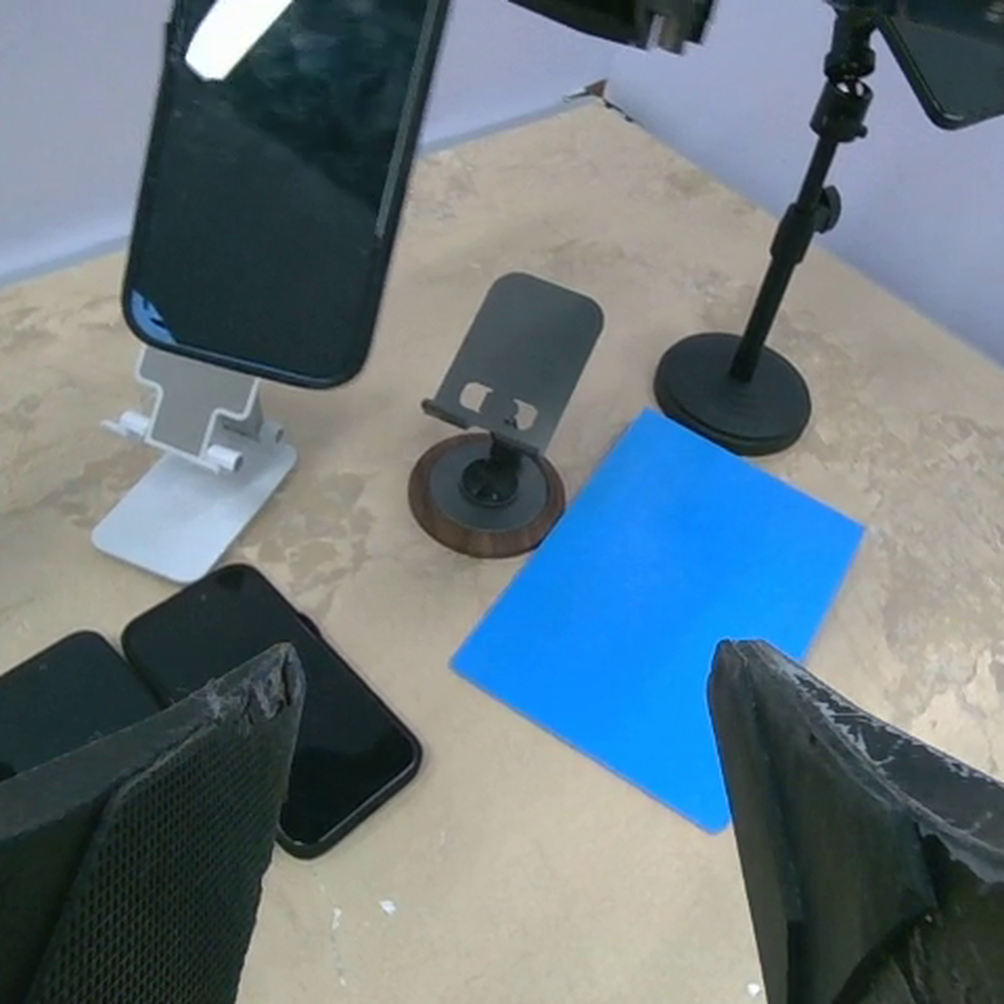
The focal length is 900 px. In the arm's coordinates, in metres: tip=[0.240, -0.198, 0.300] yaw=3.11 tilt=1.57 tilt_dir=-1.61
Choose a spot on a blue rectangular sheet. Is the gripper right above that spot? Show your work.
Blue rectangular sheet: at (697, 555)
Spot straight below the gripper: below the image
Gap right in the image ≈ 0.130 m
Gap up in the image ≈ 0.258 m
Image right, in the arm's axes = (cos(yaw), sin(yaw)) = (cos(3.11), sin(3.11)) = (-1.000, 0.032)
Image up, in the arm's axes = (-sin(yaw), cos(yaw)) = (-0.032, -1.000)
Move = gap right * image right + gap up * image up = 0.130 * (-1.000, 0.032) + 0.258 * (-0.032, -1.000) = (-0.138, -0.254) m
New position = tip + move = (0.240, -0.198) + (-0.138, -0.254) = (0.102, -0.452) m
Length of the move = sqrt((-0.138)^2 + (-0.254)^2) = 0.289 m
Lined up (within 0.02 m)? 0.289 >= 0.02, so no
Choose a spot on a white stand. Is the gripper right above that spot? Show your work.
White stand: at (172, 523)
Spot straight below the gripper: below the image
Gap right in the image ≈ -0.163 m
Gap up in the image ≈ 0.237 m
Image right, in the arm's axes = (cos(yaw), sin(yaw)) = (cos(3.11), sin(3.11)) = (-1.000, 0.032)
Image up, in the arm's axes = (-sin(yaw), cos(yaw)) = (-0.032, -1.000)
Move = gap right * image right + gap up * image up = -0.163 * (-1.000, 0.032) + 0.237 * (-0.032, -1.000) = (0.155, -0.242) m
New position = tip + move = (0.240, -0.198) + (0.155, -0.242) = (0.395, -0.440) m
Length of the move = sqrt(0.155^2 + (-0.242)^2) = 0.287 m
Lined up (within 0.02 m)? 0.287 >= 0.02, so no
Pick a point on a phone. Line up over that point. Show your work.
Phone: at (289, 113)
Spot straight below the gripper: below the image
Gap right in the image ≈ -0.074 m
Gap up in the image ≈ 0.177 m
Image right, in the arm's axes = (cos(yaw), sin(yaw)) = (cos(3.11), sin(3.11)) = (-1.000, 0.032)
Image up, in the arm's axes = (-sin(yaw), cos(yaw)) = (-0.032, -1.000)
Move = gap right * image right + gap up * image up = -0.074 * (-1.000, 0.032) + 0.177 * (-0.032, -1.000) = (0.068, -0.179) m
New position = tip + move = (0.240, -0.198) + (0.068, -0.179) = (0.308, -0.377) m
Length of the move = sqrt(0.068^2 + (-0.179)^2) = 0.191 m
Lined up already (within 0.02 m)? 0.191 >= 0.02, so no
